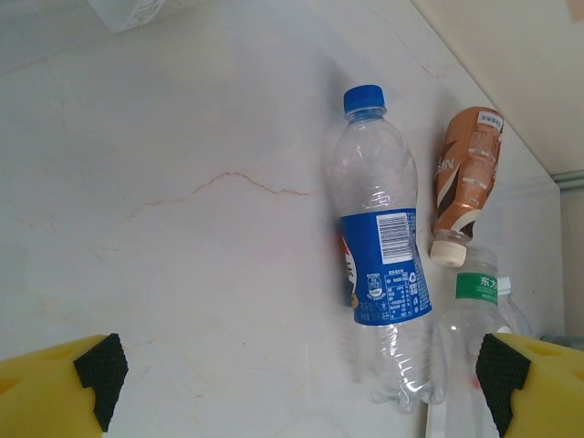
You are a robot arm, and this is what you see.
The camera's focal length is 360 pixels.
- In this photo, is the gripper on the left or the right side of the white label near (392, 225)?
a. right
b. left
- b.
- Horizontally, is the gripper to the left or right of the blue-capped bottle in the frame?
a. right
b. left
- b.
